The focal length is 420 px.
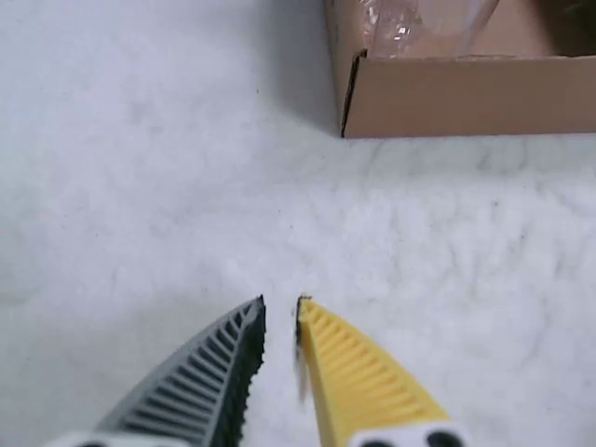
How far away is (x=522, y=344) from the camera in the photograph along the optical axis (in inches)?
8.07

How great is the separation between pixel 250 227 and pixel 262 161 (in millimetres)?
39

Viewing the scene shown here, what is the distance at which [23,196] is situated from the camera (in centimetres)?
21.9

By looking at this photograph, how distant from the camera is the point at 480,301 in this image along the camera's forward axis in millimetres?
212

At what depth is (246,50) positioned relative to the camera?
26.1cm

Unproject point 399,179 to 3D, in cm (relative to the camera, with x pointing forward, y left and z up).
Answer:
(23.4, -6.0, 2.4)

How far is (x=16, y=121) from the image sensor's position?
23.6 cm

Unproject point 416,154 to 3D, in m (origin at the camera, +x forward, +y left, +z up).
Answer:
(0.240, -0.071, 0.039)

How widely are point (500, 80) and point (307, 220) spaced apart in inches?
4.52

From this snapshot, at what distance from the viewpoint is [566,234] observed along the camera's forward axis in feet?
0.735

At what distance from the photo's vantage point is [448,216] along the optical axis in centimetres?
22.8

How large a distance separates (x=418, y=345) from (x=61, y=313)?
0.172 meters

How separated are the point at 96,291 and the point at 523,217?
224 mm

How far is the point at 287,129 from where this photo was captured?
24.0cm

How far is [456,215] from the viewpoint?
228 millimetres

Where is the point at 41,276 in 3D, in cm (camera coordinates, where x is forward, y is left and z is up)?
(20.6, 12.2, -2.6)

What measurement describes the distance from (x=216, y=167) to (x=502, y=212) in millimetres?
157

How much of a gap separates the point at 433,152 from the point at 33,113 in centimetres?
22.7
